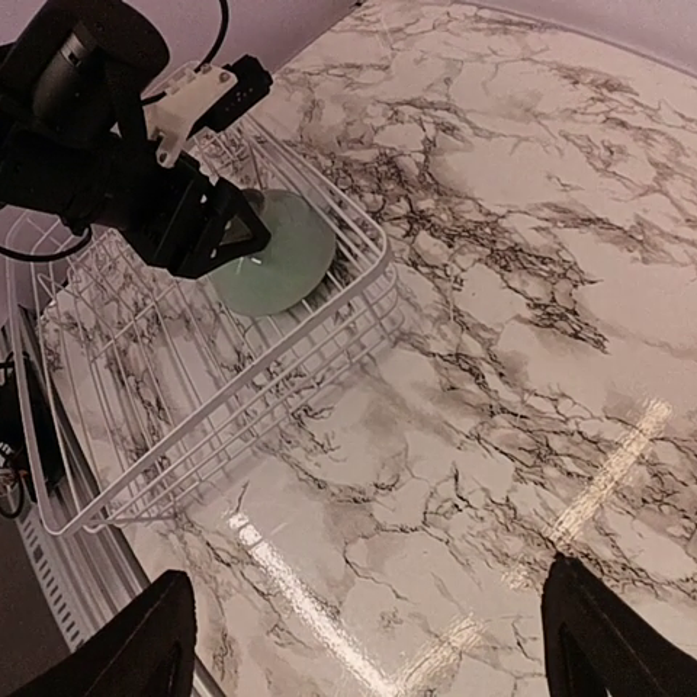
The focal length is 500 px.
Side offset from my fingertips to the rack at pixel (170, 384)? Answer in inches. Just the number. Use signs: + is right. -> -7
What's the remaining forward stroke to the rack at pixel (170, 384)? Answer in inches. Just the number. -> 13
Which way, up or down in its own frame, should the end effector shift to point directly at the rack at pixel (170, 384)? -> down
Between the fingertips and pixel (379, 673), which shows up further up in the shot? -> the fingertips
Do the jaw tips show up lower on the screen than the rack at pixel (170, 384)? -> yes
